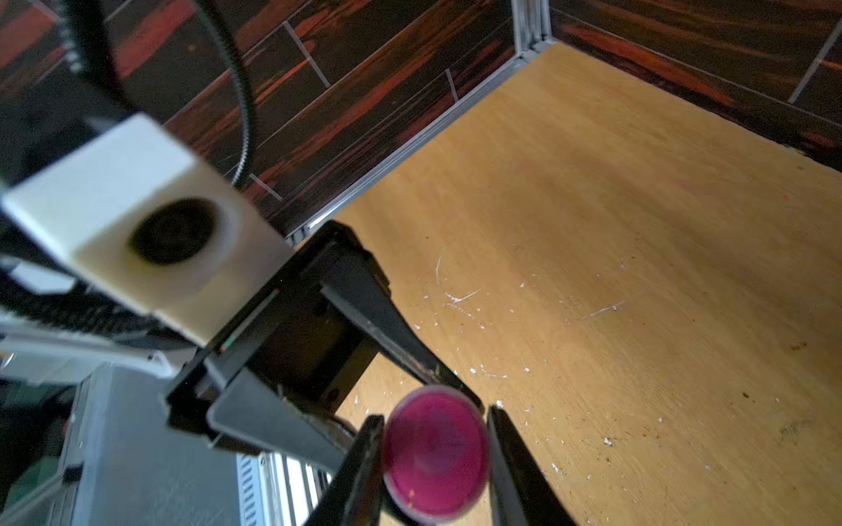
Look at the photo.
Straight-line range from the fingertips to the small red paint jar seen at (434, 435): 13 millimetres.
